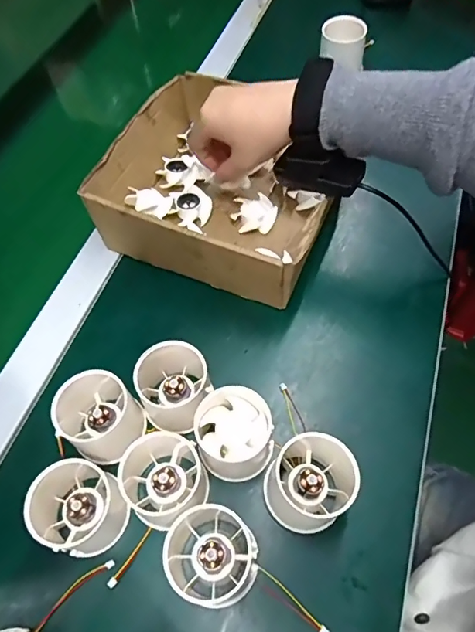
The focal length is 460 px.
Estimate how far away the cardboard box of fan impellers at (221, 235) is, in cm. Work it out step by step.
Opposite edges: (105, 151), (315, 242)
Physical size ≈ 21.5 cm
Apparent size = √((315 - 105)² + (242 - 151)²) = 229 px
Distance = focal length · physical size / apparent size = 460 · 21.5 / 229 = 43.2 cm
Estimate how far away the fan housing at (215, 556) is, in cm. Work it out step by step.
Opposite edges: (209, 503), (209, 609)
Physical size ≈ 6.8 cm
Apparent size = 609 - 503 = 106 px
Distance = focal length · physical size / apparent size = 460 · 6.8 / 106 = 29.5 cm
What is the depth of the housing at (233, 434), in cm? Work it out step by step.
Opposite edges: (235, 385), (235, 482)
Physical size ≈ 7.0 cm
Apparent size = 482 - 385 = 97 px
Distance = focal length · physical size / apparent size = 460 · 7.0 / 97 = 33.2 cm
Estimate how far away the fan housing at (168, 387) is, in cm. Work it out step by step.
Opposite edges: (175, 340), (175, 432)
Physical size ≈ 7.0 cm
Apparent size = 432 - 340 = 92 px
Distance = focal length · physical size / apparent size = 460 · 7.0 / 92 = 35.0 cm
